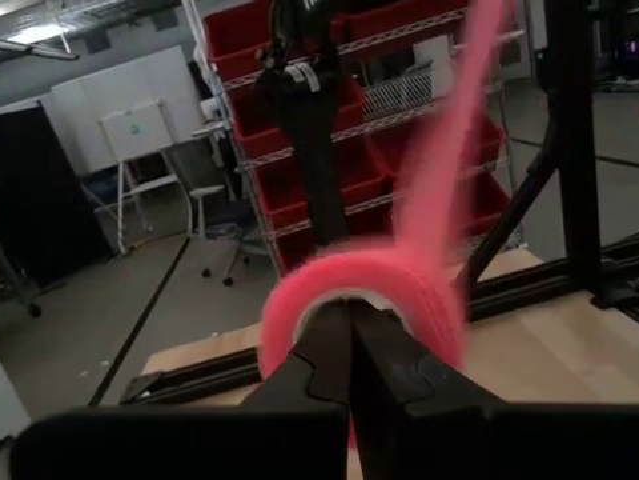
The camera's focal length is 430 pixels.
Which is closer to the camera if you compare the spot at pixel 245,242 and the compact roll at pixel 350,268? compact roll at pixel 350,268
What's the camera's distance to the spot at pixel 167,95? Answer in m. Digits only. 4.50
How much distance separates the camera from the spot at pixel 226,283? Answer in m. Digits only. 3.10
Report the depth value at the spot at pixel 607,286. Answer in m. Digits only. 0.62
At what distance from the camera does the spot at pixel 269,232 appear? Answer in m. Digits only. 1.97
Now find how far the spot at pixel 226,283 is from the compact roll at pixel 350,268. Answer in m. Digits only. 3.10
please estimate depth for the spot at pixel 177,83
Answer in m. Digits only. 4.48
